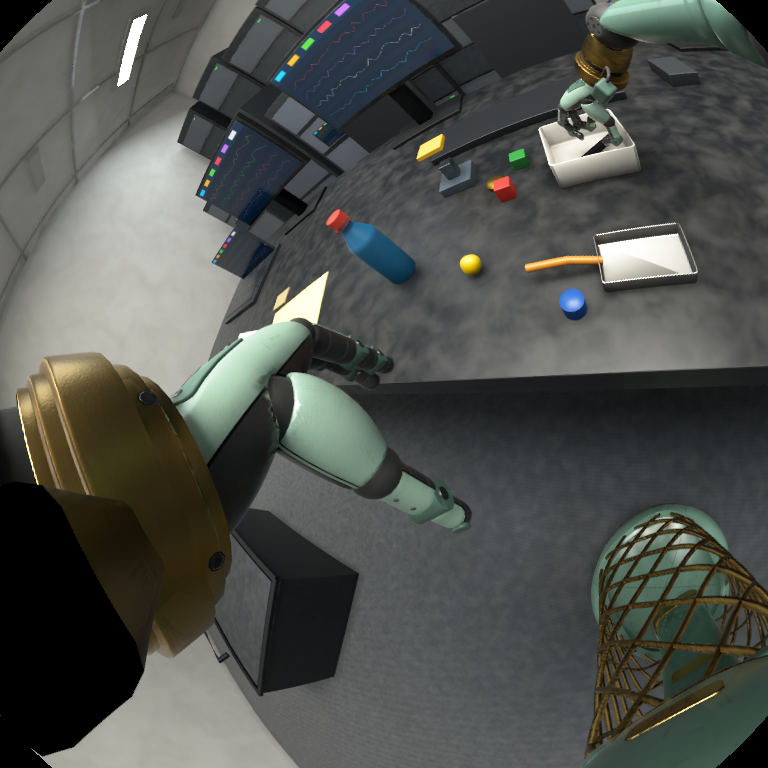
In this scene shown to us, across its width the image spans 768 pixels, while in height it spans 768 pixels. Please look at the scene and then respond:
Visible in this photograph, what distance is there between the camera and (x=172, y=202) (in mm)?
2464

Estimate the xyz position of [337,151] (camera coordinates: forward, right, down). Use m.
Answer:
(1.570, -0.301, -1.507)

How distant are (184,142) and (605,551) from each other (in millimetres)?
4681

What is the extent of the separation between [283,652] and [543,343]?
1.51 metres

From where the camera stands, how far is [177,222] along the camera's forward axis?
2546 millimetres

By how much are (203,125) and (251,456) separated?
3949 millimetres

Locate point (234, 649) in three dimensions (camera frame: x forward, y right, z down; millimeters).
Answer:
(1030, -780, 1385)

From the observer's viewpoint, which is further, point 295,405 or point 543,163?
point 543,163

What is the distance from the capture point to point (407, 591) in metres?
1.06

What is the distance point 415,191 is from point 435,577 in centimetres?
125.1

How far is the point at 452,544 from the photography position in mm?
1016

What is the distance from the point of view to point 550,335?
288mm

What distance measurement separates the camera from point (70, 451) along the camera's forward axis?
0.080 feet

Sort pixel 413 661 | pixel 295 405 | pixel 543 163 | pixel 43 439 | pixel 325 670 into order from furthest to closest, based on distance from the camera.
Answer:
pixel 325 670 → pixel 413 661 → pixel 543 163 → pixel 295 405 → pixel 43 439

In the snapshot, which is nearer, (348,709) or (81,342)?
(348,709)

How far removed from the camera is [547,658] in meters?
0.60

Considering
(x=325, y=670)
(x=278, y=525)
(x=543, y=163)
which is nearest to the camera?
(x=543, y=163)

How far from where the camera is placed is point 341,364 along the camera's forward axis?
0.15 m

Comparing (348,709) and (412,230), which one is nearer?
(412,230)

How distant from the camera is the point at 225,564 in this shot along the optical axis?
0.05 m

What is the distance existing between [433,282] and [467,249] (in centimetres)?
7.4

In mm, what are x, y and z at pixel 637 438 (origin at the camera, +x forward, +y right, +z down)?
(694, 768, 165)

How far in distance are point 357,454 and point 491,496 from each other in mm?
1052
